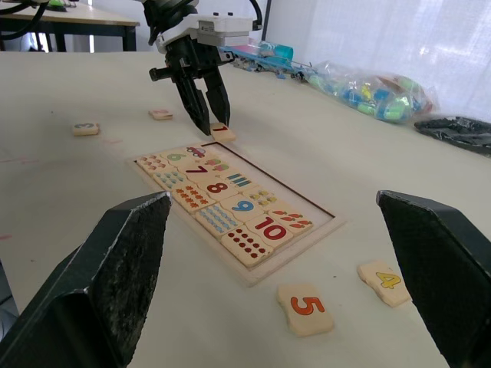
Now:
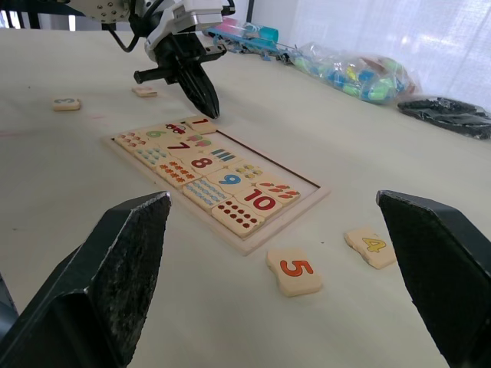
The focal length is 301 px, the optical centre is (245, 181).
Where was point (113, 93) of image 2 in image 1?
[130, 116]
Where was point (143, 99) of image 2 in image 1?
[159, 122]
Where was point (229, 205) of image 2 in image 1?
[239, 233]
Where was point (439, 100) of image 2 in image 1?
[457, 119]
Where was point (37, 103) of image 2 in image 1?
[59, 128]
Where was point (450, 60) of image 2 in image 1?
[469, 78]
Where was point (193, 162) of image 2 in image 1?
[209, 187]
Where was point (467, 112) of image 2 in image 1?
[488, 131]
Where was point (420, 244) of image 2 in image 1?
on the gripper
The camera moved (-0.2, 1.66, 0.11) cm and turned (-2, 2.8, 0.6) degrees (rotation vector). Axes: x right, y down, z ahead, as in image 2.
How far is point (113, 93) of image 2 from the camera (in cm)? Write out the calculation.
In image 1: (130, 116)
Lens distortion: small
Without the rotation = (130, 116) rotated by (2, -2.8, -0.6) degrees = (111, 105)
Disparity in y = 105 - 93 = 12 px
Pixels from centre = 105 - 181 = -76 px
Depth = (focal length · move down - pixels from centre · move ahead) / disparity = (301 · 1.66 - (-76) · 0.11) / 12 = (499.66 - (-8.36)) / 12 = 508.02 / 12 = 42.3 cm
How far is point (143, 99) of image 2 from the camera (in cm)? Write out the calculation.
In image 1: (159, 122)
Lens distortion: small
Without the rotation = (159, 122) rotated by (2, -2.8, -0.6) degrees = (141, 111)
Disparity in y = 111 - 99 = 12 px
Pixels from centre = 111 - 181 = -70 px
Depth = (focal length · move down - pixels from centre · move ahead) / disparity = (301 · 1.66 - (-70) · 0.11) / 12 = (499.66 - (-7.7)) / 12 = 507.36 / 12 = 42.3 cm
